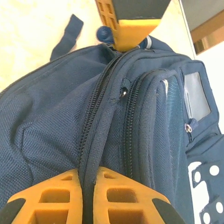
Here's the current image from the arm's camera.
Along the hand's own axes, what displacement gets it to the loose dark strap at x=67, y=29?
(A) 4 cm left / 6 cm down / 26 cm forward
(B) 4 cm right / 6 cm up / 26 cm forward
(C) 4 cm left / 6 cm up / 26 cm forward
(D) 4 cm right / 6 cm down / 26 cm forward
(C)
